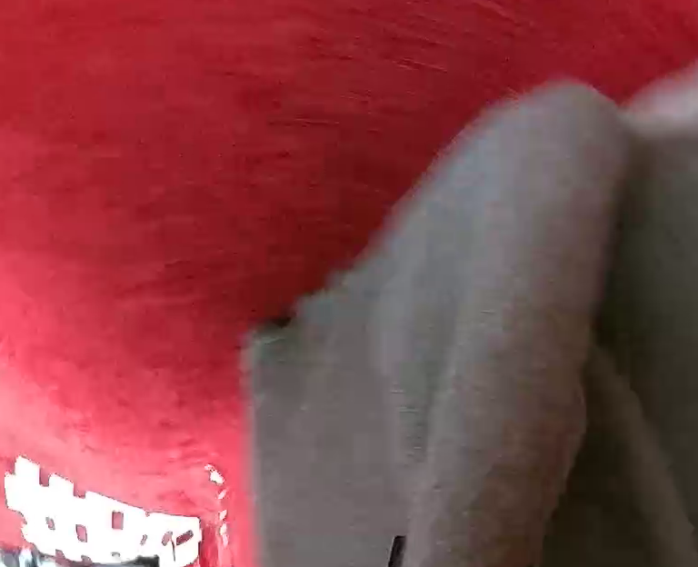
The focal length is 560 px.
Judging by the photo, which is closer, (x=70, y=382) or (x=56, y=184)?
(x=56, y=184)

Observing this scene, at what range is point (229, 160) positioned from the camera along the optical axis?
0.22 m

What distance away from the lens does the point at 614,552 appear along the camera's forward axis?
10.3 centimetres

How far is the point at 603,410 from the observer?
113mm

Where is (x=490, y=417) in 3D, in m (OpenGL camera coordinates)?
(0.026, -0.024, -0.097)

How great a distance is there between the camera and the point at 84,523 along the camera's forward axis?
0.71 m

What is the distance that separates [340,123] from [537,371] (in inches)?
5.58

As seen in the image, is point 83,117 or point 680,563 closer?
point 680,563

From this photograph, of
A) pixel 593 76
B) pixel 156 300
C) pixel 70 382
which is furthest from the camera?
pixel 70 382

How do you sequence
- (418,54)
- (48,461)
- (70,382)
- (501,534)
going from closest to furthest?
(501,534), (418,54), (70,382), (48,461)

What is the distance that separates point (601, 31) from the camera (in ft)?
0.51

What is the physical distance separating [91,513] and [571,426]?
775mm

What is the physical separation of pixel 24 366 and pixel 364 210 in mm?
262

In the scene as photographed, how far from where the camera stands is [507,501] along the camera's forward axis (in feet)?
0.29

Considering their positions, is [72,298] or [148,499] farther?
[148,499]

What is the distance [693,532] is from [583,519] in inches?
1.03

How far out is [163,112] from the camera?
0.19 metres

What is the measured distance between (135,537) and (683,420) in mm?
845

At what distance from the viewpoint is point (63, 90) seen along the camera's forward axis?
183 millimetres

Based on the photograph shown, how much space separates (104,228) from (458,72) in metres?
0.16

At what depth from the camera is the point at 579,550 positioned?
109mm

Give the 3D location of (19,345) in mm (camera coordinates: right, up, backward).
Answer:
(-217, -27, -320)

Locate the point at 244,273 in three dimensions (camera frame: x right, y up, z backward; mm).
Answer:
(-53, 6, -281)
